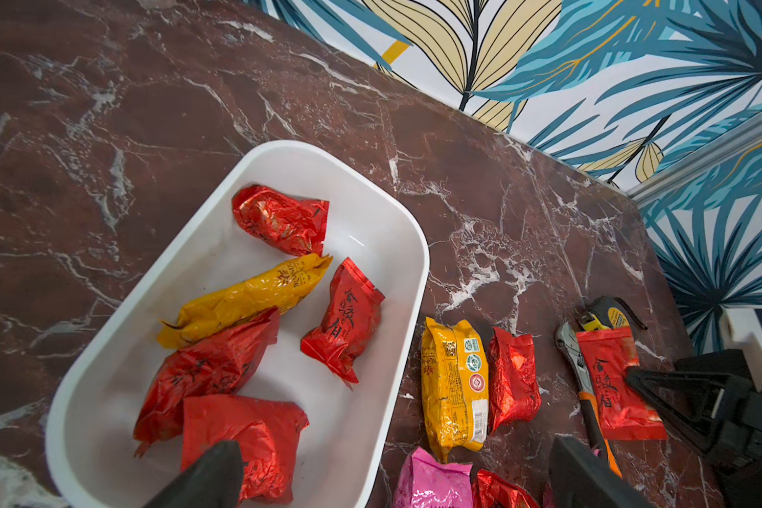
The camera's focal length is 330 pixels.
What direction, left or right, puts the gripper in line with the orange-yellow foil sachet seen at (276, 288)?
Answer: Left
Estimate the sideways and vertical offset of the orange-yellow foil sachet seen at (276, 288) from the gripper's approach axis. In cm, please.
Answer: 7.7 cm to the left and 2.1 cm down
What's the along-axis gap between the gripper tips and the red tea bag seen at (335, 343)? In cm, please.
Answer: Roughly 12.7 cm
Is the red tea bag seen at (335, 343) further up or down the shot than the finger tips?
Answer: Up
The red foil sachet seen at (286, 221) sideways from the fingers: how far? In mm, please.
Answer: 90 mm to the left
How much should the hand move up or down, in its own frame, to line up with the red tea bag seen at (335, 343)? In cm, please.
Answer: 6.7 cm down
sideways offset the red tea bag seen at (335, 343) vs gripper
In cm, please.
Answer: 4.3 cm to the left
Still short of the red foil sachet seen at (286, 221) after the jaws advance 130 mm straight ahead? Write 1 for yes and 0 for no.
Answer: 1
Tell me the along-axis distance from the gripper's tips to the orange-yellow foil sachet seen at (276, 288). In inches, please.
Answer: Roughly 4.8 in
